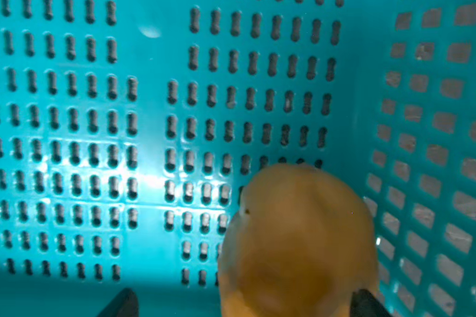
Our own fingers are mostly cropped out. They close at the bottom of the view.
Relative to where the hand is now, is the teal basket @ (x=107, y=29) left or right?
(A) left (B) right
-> (A) left
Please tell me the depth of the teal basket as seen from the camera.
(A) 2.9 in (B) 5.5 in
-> (B) 5.5 in
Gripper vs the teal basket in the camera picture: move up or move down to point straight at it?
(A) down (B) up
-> (B) up
